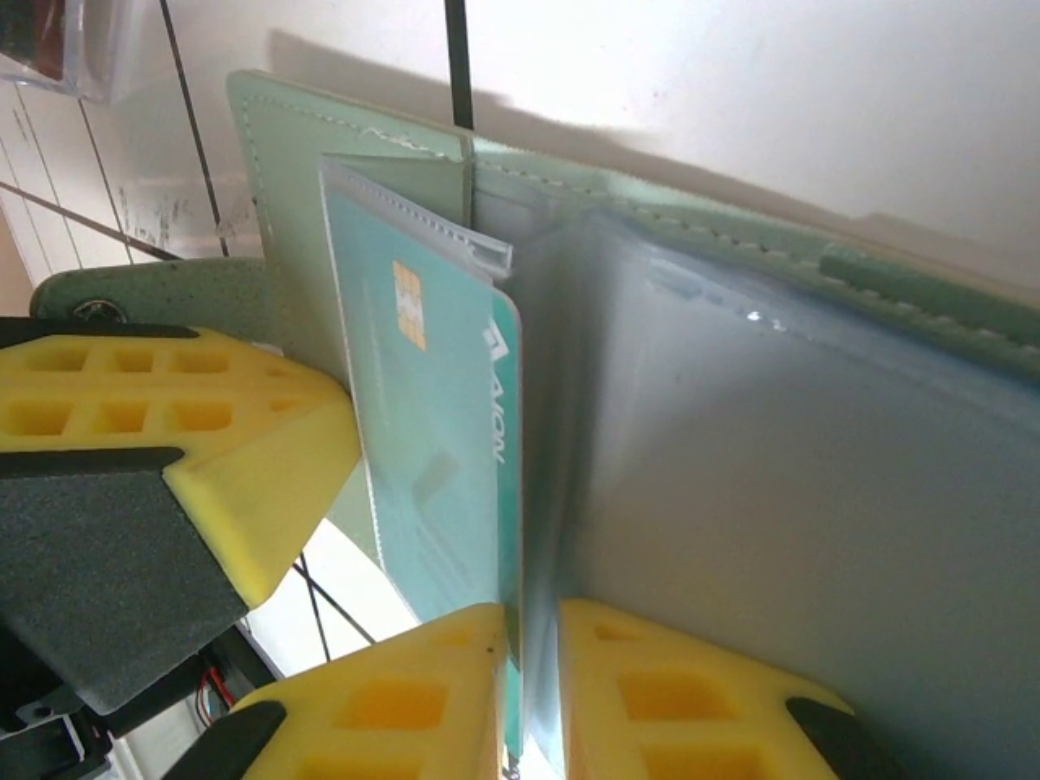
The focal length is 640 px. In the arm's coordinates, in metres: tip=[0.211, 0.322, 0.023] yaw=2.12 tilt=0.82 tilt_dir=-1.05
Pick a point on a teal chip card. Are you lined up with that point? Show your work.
Teal chip card: pixel (441, 457)
Where the gripper would land if lowered straight down: (569, 607)
Gap right in the image ≈ -0.020 m
Gap up in the image ≈ 0.021 m
Image right, in the arm's axes = (cos(yaw), sin(yaw)) = (cos(2.12), sin(2.12)) = (-0.522, 0.853)
Image up, in the arm's axes = (-sin(yaw), cos(yaw)) = (-0.853, -0.522)
Move = gap right × image right + gap up × image up = -0.020 × (-0.522, 0.853) + 0.021 × (-0.853, -0.522) = (-0.007, -0.028) m
Target = tip + move = (0.211, 0.322) + (-0.007, -0.028) = (0.204, 0.294) m
Distance to move = √((-0.007)² + (-0.028)²) = 0.029 m
Lined up (within 0.02 m)? 0.029 ≥ 0.02, so no
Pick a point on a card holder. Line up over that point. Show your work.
Card holder: pixel (278, 147)
Where the gripper would land if lowered straight down: (569, 607)
Gap right in the image ≈ -0.065 m
Gap up in the image ≈ 0.063 m
Image right, in the arm's axes = (cos(yaw), sin(yaw)) = (cos(2.12), sin(2.12)) = (-0.522, 0.853)
Image up, in the arm's axes = (-sin(yaw), cos(yaw)) = (-0.853, -0.522)
Move = gap right × image right + gap up × image up = -0.065 × (-0.522, 0.853) + 0.063 × (-0.853, -0.522) = (-0.020, -0.088) m
Target = tip + move = (0.211, 0.322) + (-0.020, -0.088) = (0.191, 0.234) m
Distance to move = √((-0.020)² + (-0.088)²) = 0.090 m
Already lined up (within 0.02 m)? 0.090 ≥ 0.02, so no
